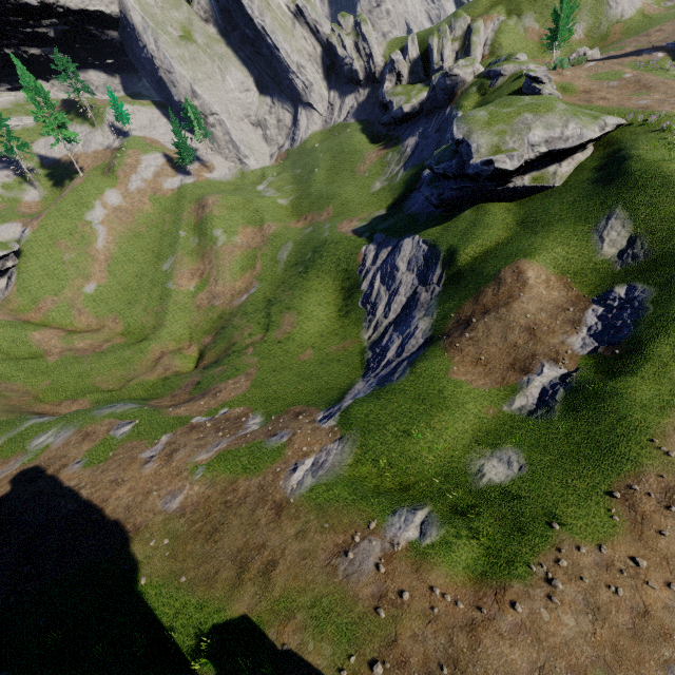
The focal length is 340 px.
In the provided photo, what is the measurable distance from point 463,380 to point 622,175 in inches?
742

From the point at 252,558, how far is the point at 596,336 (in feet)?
72.9

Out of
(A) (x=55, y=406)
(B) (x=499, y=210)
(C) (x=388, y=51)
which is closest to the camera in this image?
(B) (x=499, y=210)

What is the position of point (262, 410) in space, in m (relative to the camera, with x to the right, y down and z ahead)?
(-6.21, 6.04, 27.80)

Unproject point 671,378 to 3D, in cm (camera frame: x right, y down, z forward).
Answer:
(1572, 191, 1590)

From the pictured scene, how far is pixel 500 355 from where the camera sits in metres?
22.0

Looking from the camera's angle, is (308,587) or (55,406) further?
(55,406)

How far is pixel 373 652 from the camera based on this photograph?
38.9 ft

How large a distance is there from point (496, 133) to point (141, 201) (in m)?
57.0

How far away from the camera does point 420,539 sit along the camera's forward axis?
47.7ft

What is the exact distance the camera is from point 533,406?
18.5 metres

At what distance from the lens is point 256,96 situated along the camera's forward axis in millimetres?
70188

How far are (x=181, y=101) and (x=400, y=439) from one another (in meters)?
77.1

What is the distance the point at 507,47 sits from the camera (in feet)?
163

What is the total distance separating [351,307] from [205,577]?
91.7ft

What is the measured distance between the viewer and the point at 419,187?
149ft

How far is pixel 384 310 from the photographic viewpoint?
34.7 metres

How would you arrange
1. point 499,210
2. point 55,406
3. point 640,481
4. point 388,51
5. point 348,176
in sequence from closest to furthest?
point 640,481 → point 499,210 → point 55,406 → point 348,176 → point 388,51

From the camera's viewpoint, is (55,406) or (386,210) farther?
(386,210)

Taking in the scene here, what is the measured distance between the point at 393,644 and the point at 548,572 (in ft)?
20.4

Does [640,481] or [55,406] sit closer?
[640,481]

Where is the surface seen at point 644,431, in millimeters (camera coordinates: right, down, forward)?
(13394, 4112, 14703)

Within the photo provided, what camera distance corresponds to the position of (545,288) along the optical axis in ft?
77.5
